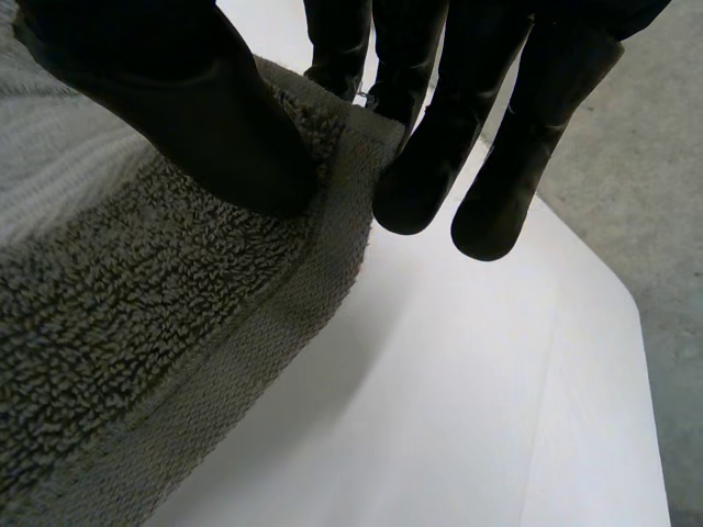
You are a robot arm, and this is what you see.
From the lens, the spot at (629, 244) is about 55.3 cm away.
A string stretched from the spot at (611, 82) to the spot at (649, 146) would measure 8.8 cm.
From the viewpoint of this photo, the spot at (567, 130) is 54.0 cm away.
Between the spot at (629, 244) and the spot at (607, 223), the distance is 3.8 cm.
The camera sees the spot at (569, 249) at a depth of 53.2 cm.
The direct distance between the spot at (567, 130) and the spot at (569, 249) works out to 15.1 cm.
